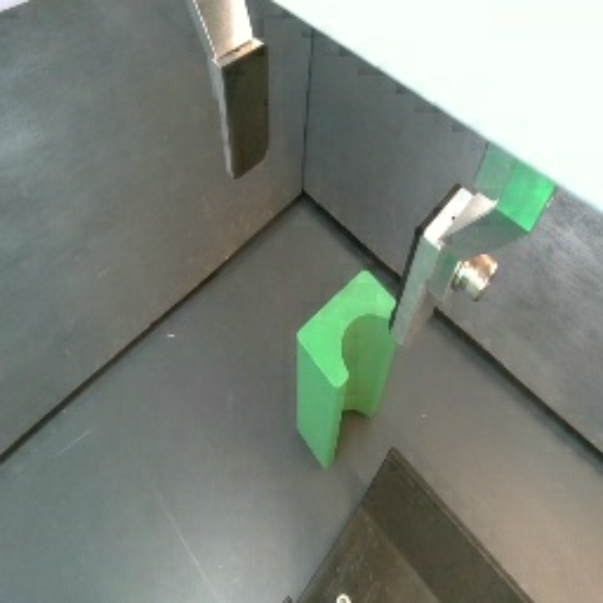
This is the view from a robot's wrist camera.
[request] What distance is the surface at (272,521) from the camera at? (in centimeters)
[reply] 26.3 cm
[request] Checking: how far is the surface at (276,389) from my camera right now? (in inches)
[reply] 12.2 in
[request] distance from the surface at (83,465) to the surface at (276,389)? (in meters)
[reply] 0.156 m
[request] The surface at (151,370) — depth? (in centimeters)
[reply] 31.9 cm
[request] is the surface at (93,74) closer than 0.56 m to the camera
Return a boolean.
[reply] true
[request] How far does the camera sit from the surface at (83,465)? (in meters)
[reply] 0.282 m
